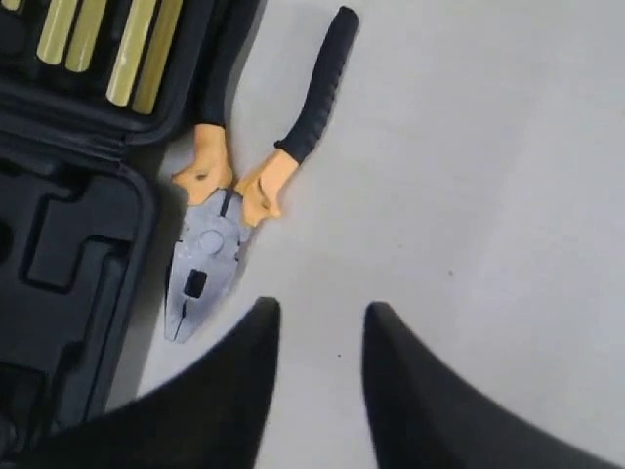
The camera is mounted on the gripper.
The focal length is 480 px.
How much distance separates the camera from the surface at (231, 109)? Write numbers in words.
twenty-one centimetres

From the camera, how far is the surface at (52, 267)? Write numbers in words.
twenty centimetres

Is the surface at (534, 291) less than 10 centimetres out from the lens? Reply YES or NO.
NO

How far does the surface at (592, 289) lie from the point of view of this shot? Write numbers in words.
twenty-three centimetres

Give me the range from the camera to the surface at (187, 262). Write numbers in words.
twenty centimetres

